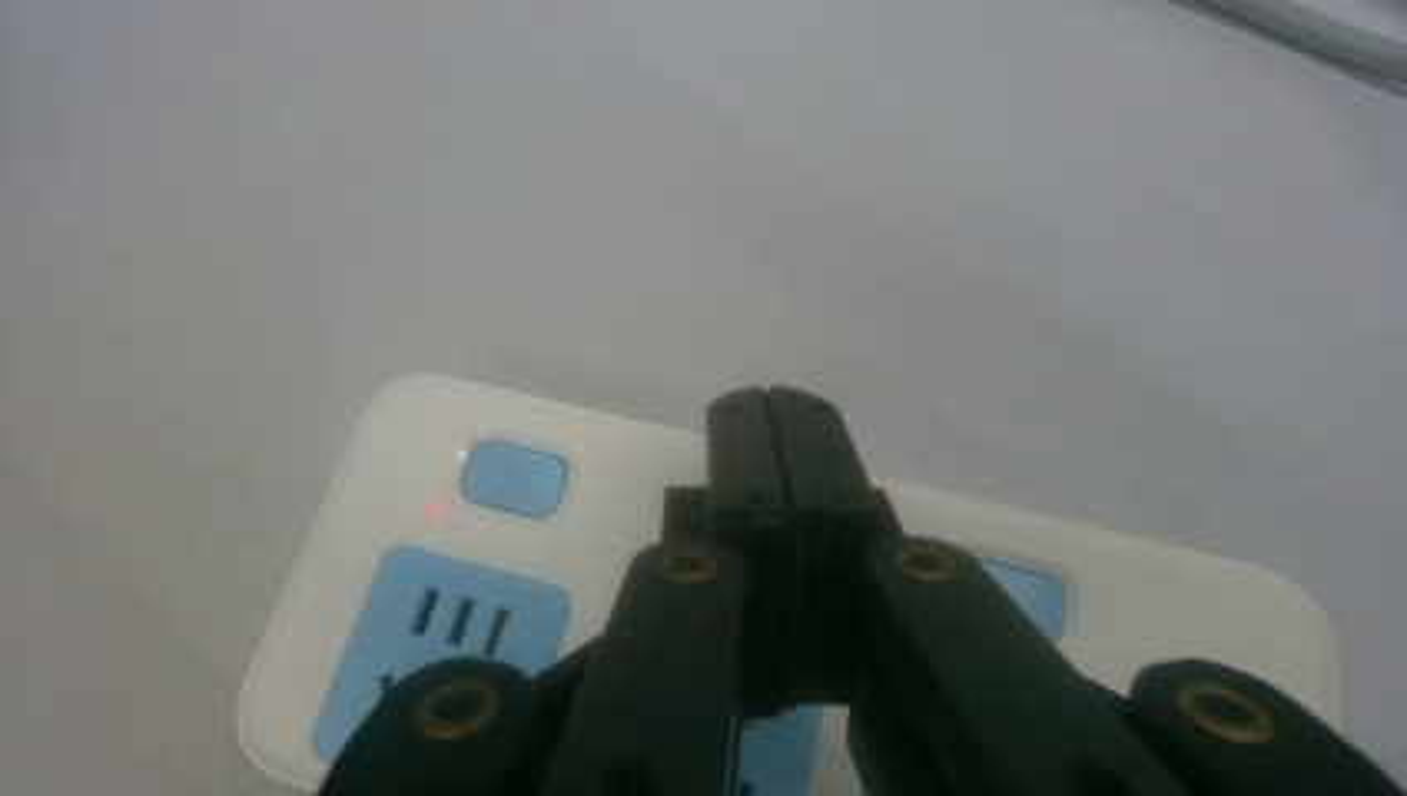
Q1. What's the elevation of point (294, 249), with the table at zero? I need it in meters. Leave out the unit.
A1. 0.000

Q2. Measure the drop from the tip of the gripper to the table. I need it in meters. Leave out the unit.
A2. 0.041

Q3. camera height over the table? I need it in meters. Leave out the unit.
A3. 0.150

